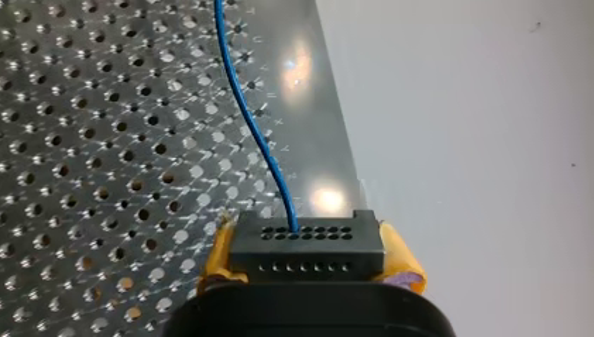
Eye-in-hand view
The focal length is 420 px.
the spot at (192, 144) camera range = 29.0 cm
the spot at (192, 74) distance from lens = 29.1 cm
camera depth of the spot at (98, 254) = 27.0 cm
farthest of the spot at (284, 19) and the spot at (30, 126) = the spot at (284, 19)
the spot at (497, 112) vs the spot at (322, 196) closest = the spot at (322, 196)
